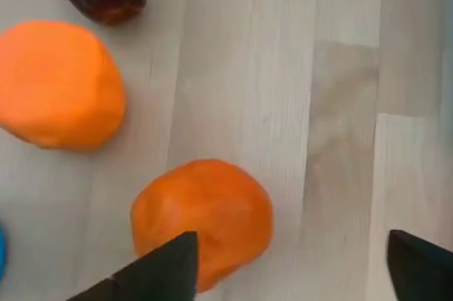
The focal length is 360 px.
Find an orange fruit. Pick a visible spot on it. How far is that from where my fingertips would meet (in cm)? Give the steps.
Where the fingertips would meet: at (297, 244), depth ≈ 10.9 cm
Orange fruit: at (204, 221), depth ≈ 17.3 cm
Ahead = object depth - fingertip depth = 17.3 - 10.9 = 6.4 cm
Right of the fingertips ≈ -3.8 cm
Down from the fingertips ≈ 0.0 cm
Total distance = sqrt(ahead^2 + right^2 + down^2) = sqrt(6.4^2 + (-3.8)^2 + 0.0^2) = 7.4 cm
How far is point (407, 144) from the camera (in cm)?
25.4
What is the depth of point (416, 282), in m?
0.090
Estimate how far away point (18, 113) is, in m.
0.185
